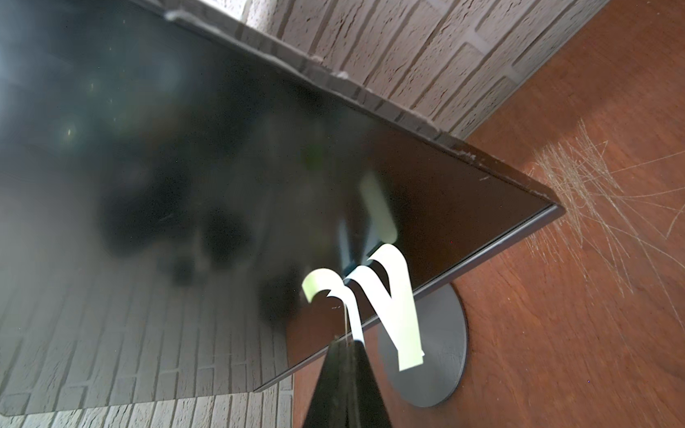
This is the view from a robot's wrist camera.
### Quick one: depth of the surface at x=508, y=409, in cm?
Approx. 32.2 centimetres.

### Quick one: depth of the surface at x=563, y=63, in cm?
Approx. 34.7 centimetres.

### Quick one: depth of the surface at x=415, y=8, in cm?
Approx. 34.1 centimetres.

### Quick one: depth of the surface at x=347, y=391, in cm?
Approx. 7.4 centimetres.

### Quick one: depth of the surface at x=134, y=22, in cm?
Approx. 6.8 centimetres.

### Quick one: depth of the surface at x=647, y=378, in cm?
Approx. 23.3 centimetres.

